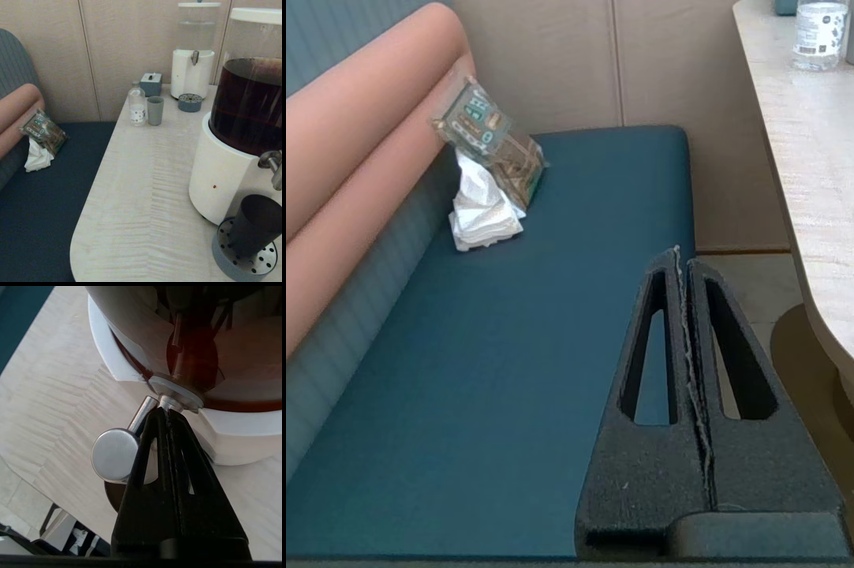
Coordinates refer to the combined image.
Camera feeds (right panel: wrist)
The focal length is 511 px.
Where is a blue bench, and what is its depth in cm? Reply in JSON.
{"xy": [481, 356], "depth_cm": 81.2}
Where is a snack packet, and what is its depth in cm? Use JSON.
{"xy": [491, 137], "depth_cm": 109.7}
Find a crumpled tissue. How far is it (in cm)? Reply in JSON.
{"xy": [482, 208], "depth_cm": 105.1}
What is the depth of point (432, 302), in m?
0.926
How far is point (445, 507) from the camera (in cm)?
61.9
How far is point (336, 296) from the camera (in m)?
0.788
